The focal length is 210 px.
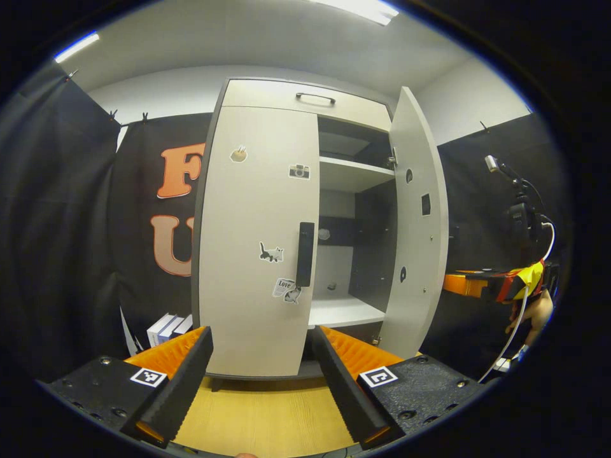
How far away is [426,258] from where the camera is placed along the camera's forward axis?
1.404ft

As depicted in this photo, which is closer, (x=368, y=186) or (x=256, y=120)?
(x=256, y=120)

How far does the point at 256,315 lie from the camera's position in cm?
41.8

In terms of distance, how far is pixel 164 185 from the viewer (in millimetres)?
803

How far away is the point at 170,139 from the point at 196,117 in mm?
211

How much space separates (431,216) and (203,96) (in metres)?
1.361

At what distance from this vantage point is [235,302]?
407mm

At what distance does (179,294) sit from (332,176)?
92.2cm

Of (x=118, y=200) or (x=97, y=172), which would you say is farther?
(x=118, y=200)

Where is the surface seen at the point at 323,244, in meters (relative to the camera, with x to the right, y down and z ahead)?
(0.067, 0.065, 0.758)

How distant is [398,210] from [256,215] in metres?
0.396

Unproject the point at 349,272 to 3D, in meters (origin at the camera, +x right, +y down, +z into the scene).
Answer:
(0.185, 0.197, 0.799)

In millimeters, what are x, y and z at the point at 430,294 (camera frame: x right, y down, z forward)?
(303, 167, 391)

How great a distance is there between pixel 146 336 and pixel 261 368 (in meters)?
0.900

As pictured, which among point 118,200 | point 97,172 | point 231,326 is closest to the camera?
point 231,326

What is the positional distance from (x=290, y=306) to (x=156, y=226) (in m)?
0.800

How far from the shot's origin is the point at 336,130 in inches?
23.39

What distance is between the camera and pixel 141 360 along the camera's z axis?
0.189 feet

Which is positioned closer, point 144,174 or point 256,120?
point 256,120

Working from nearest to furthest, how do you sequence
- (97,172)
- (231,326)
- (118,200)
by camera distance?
(231,326) → (97,172) → (118,200)

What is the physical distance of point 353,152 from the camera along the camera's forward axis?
76.2cm

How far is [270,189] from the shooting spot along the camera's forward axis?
43.5cm

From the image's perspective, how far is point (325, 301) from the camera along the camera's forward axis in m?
0.689
